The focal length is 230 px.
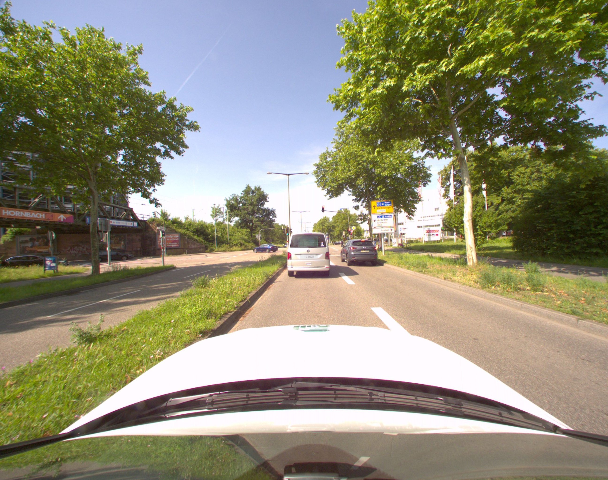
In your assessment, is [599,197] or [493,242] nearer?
[599,197]

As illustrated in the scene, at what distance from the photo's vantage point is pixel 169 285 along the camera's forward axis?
9318 mm

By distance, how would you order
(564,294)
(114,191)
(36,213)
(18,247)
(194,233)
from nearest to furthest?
1. (564,294)
2. (114,191)
3. (36,213)
4. (18,247)
5. (194,233)

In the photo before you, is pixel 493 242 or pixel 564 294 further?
pixel 493 242

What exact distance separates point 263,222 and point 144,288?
70.0 m

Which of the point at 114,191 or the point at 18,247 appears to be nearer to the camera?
the point at 114,191

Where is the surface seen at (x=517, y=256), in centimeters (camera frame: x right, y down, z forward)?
(1372, 113, 1493)

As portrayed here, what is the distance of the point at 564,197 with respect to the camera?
11.1 m

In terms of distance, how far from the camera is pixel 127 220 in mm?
38672

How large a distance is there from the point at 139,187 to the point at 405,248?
28.5 m

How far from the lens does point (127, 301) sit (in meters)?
6.87

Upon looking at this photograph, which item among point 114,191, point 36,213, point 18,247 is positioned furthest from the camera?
point 18,247

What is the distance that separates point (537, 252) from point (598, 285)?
31.8 ft

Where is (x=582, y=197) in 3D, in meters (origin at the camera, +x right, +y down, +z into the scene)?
(12.50, -1.87, 10.37)

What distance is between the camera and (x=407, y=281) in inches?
338

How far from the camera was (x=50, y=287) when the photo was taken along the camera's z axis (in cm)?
979

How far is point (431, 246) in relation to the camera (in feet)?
93.9

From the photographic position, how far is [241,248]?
2119 inches

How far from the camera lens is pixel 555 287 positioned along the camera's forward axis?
602 centimetres

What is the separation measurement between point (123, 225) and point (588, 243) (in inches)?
1990

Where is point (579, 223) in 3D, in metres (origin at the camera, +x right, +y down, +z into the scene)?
(12.54, -0.70, 10.52)

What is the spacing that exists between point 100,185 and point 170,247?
1330 inches

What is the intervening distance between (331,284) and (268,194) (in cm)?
7526
